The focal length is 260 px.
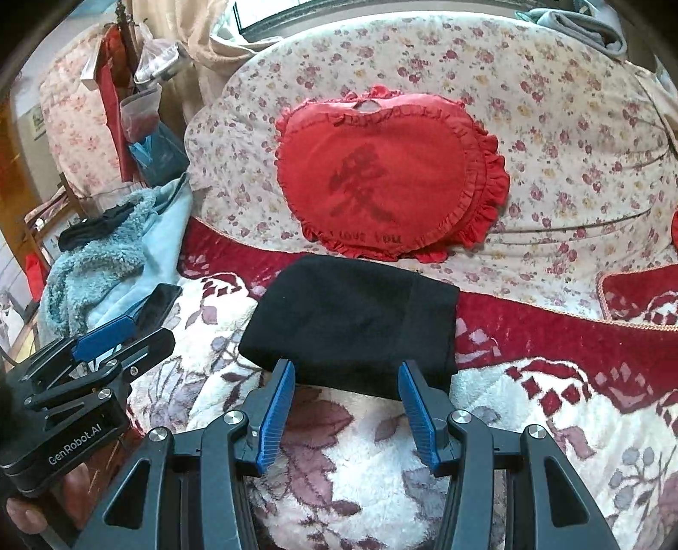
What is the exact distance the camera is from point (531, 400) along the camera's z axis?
0.629 ft

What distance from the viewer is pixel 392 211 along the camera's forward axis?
0.407 metres

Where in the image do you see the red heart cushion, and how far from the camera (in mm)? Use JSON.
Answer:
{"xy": [383, 184], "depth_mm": 392}

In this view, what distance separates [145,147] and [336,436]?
1.073m

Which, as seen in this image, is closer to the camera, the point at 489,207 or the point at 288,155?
the point at 489,207

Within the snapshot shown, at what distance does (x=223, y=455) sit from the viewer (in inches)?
2.22

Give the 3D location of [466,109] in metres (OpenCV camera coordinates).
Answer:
(0.243, -0.330, 0.399)

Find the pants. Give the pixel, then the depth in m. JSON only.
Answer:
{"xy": [353, 326], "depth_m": 0.249}

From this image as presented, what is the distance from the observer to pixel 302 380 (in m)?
0.237

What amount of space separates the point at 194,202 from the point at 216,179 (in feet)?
0.419

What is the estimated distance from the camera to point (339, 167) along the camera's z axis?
0.407m

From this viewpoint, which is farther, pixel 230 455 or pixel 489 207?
pixel 489 207

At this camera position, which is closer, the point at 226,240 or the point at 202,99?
the point at 226,240

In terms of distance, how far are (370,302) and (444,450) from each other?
0.206 metres

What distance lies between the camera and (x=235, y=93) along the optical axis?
60.0 cm

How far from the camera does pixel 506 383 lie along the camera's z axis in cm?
21.3

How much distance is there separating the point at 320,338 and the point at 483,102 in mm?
517

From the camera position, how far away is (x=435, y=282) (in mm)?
273

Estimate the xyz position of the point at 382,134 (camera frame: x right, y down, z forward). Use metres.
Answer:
(0.065, -0.217, 0.361)
